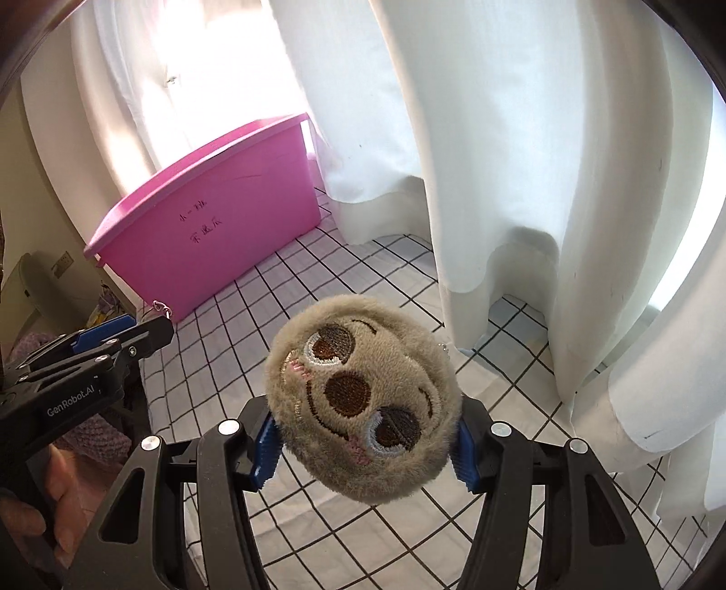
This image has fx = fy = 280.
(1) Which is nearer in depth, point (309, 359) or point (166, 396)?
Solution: point (309, 359)
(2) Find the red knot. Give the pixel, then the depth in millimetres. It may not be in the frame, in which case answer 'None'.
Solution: None
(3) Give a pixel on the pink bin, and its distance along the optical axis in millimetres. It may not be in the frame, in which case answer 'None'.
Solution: (213, 227), 302 millimeters
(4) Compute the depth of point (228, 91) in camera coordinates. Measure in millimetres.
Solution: approx. 358 millimeters
